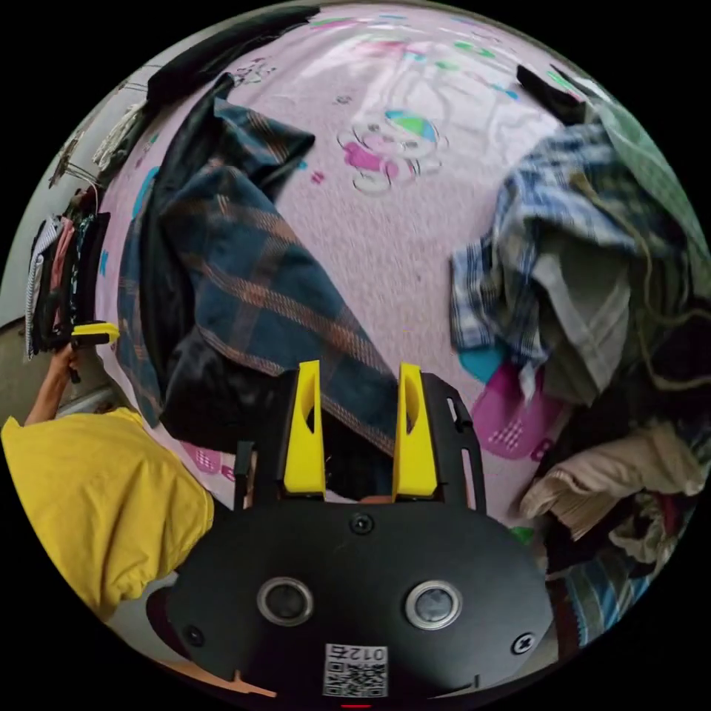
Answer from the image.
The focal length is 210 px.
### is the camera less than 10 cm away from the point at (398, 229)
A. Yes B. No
B

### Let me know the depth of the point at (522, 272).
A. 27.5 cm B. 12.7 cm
B

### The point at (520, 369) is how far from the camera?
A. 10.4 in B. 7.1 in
B

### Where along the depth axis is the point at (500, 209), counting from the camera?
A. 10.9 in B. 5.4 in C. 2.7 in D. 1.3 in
B

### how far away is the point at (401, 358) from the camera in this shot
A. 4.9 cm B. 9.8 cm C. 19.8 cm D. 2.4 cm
C

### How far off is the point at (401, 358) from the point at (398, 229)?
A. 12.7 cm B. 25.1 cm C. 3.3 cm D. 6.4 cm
A

